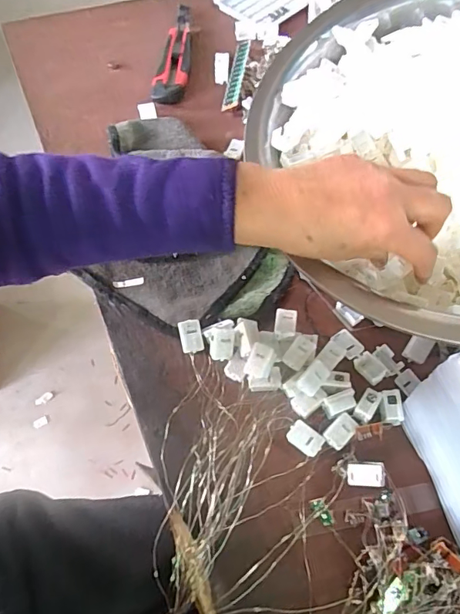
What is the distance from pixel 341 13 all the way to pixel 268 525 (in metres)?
0.456

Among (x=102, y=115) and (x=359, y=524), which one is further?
(x=102, y=115)

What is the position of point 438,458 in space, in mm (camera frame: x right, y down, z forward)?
(157, 114, 321)

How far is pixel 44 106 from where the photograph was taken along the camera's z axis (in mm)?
560

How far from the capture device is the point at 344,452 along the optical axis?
33.7cm

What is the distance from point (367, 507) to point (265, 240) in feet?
0.679

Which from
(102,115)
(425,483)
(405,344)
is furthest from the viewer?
(102,115)

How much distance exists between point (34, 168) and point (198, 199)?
0.098m

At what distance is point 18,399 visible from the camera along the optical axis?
112.1cm

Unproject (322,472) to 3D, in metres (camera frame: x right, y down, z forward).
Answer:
(0.073, 0.129, 0.338)

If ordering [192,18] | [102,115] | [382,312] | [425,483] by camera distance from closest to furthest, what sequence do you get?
[382,312], [425,483], [102,115], [192,18]

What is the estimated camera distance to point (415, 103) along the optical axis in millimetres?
394

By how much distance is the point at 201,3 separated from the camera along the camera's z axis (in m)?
0.648

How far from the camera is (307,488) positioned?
0.332 metres

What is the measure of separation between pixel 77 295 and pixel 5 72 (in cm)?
104.5

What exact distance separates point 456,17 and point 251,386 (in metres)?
0.384

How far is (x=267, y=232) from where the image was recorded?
28.2 cm

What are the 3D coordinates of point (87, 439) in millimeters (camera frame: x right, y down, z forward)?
(-324, 313, 1066)

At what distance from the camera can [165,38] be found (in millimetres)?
606

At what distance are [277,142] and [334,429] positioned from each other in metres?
0.241

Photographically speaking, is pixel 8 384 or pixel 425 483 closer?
pixel 425 483

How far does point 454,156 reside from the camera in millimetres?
382

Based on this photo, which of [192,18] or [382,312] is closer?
[382,312]
